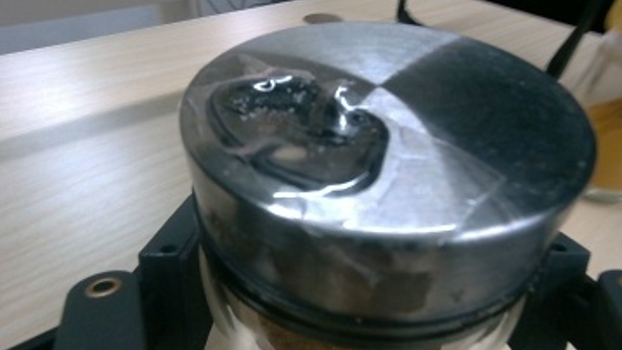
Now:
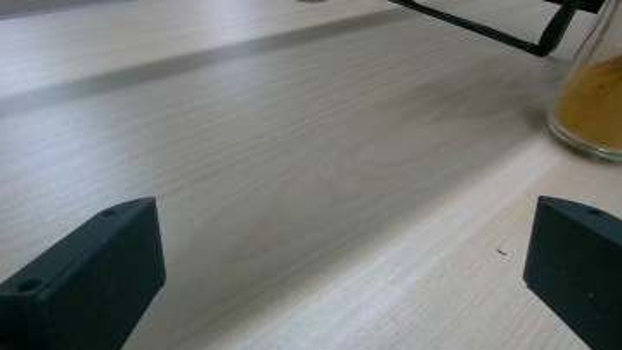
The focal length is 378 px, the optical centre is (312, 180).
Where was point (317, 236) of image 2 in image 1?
hidden
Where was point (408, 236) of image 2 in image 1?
hidden
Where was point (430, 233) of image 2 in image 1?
hidden
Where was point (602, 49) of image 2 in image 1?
[593, 98]
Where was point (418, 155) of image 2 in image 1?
hidden
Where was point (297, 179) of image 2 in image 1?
hidden
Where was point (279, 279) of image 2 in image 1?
hidden
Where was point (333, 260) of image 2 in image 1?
hidden
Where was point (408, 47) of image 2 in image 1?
hidden
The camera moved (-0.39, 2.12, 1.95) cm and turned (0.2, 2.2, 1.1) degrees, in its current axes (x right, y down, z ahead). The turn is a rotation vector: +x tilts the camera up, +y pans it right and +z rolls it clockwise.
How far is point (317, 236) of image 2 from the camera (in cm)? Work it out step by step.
In image 1: hidden, so can't triangulate
Estimated depth ≈ 16.9 cm
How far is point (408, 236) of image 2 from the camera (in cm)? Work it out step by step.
In image 1: hidden, so can't triangulate
Estimated depth ≈ 17.2 cm
